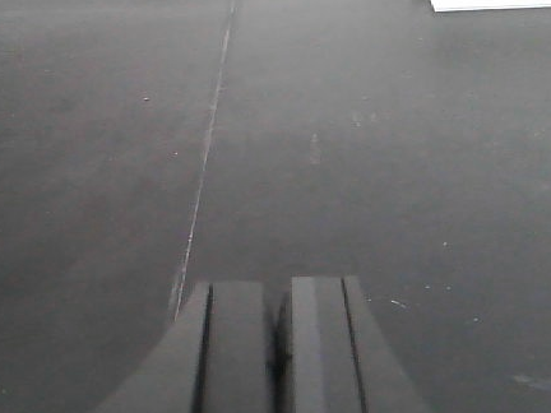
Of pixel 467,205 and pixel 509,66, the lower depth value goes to pixel 467,205.
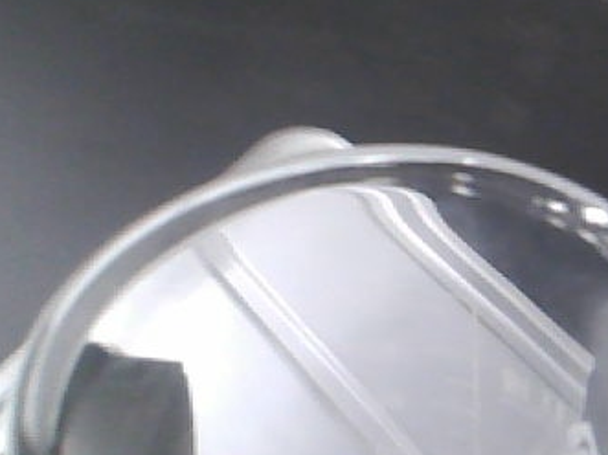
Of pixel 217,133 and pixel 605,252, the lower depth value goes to pixel 605,252.
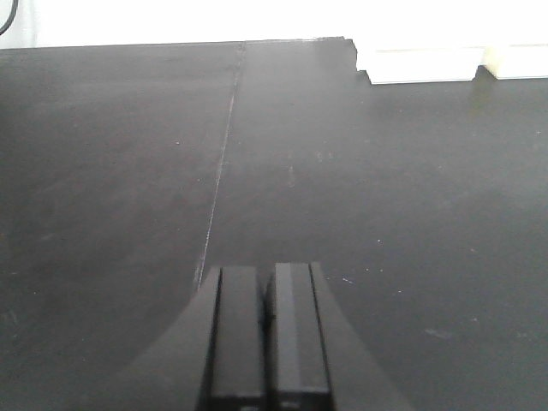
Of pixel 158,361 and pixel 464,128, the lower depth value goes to pixel 158,361.
